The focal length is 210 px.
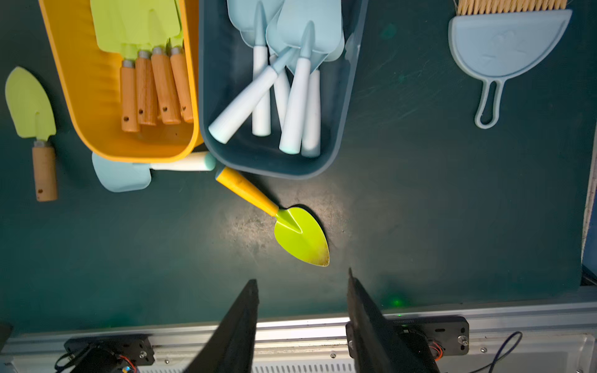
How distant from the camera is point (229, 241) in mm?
356

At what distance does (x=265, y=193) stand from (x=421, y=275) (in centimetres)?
28.2

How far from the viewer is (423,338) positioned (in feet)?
1.14

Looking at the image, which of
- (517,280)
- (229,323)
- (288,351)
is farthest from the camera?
(288,351)

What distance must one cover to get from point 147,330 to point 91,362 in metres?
0.11

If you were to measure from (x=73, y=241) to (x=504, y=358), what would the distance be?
793 mm

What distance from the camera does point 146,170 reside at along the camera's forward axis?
32.9 centimetres

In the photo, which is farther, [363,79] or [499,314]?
[499,314]

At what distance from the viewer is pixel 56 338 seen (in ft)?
1.49

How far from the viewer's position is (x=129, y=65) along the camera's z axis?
0.27 m

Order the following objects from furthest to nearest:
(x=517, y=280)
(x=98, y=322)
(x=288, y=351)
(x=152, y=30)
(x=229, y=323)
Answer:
(x=98, y=322) → (x=288, y=351) → (x=517, y=280) → (x=152, y=30) → (x=229, y=323)

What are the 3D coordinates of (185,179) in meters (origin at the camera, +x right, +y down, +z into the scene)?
(-0.179, 0.004, 0.334)

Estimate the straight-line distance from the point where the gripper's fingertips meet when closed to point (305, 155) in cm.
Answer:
19.9

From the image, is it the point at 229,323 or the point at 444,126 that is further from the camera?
the point at 444,126

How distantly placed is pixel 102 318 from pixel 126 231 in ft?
0.71

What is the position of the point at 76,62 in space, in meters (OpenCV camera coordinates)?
(-0.269, -0.128, 0.252)

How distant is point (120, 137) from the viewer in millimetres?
285

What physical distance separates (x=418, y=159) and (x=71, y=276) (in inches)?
25.86

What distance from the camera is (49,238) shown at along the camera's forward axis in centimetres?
39.0

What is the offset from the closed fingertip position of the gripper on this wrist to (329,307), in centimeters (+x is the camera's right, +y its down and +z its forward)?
(5.1, 16.7, 27.9)

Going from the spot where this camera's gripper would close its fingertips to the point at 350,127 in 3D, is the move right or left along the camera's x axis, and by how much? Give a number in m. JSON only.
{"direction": "right", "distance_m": 0.068}

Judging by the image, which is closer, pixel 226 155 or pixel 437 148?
pixel 226 155

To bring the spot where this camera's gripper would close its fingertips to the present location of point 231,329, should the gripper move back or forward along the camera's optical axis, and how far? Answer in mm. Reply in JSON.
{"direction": "back", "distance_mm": 29}

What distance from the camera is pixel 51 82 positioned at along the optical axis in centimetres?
31.3

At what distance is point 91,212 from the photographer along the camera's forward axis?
0.37m

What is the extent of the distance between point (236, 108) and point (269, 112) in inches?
1.81

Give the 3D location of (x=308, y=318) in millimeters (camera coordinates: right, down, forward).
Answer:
(19, 243, 384)
